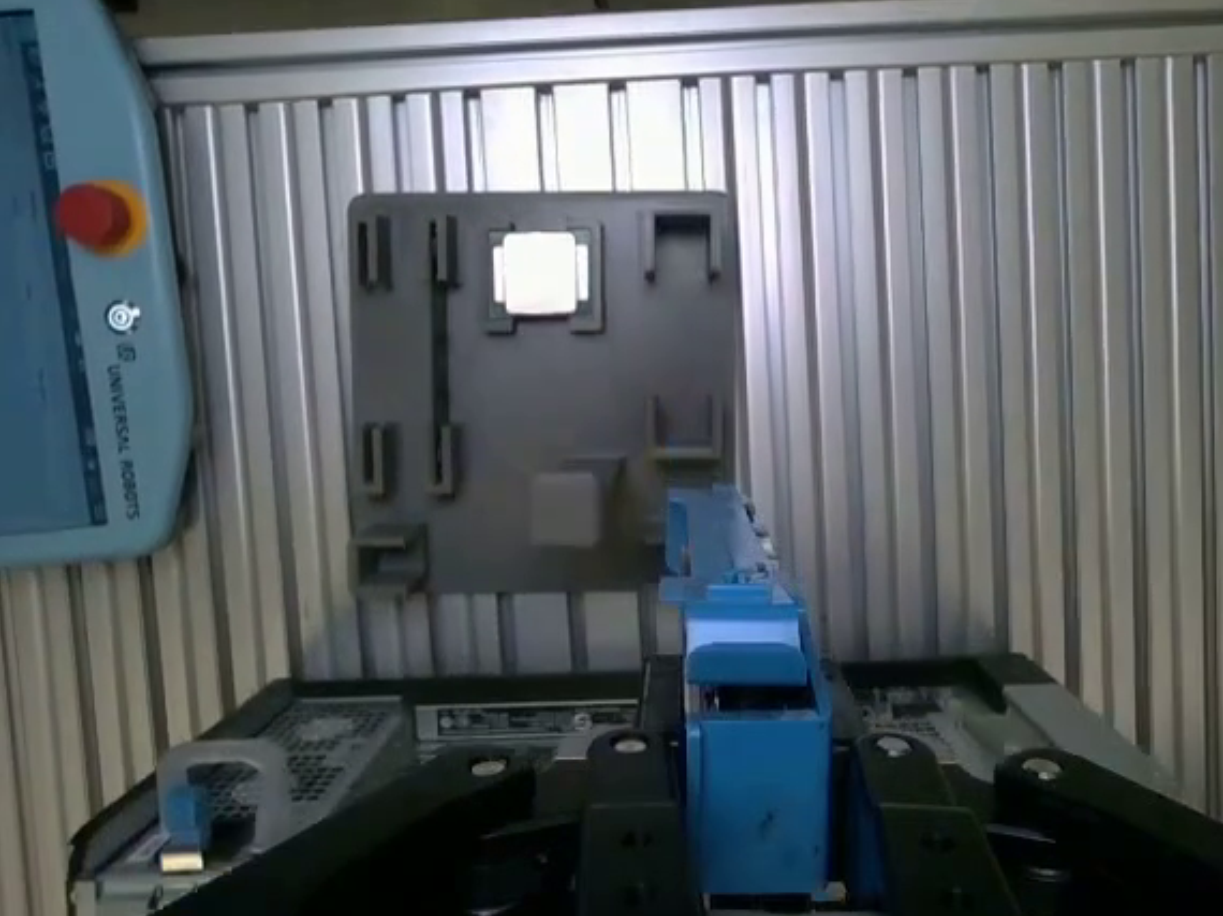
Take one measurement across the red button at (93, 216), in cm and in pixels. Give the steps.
Actual span: about 2.9 cm
Opposite edges: (80, 244), (106, 190)
Span in pixels = sqrt((106 - 80)^2 + (244 - 190)^2) = 60 px
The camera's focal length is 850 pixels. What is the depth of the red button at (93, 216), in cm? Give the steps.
Distance from the camera = focal length * actual span / span in pixels = 850 * 2.9 / 60 = 41.1 cm
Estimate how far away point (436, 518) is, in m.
0.460
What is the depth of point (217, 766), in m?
0.356
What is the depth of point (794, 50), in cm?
45.2
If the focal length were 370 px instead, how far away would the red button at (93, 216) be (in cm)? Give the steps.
Distance from the camera = focal length * actual span / span in pixels = 370 * 2.9 / 60 = 17.9 cm
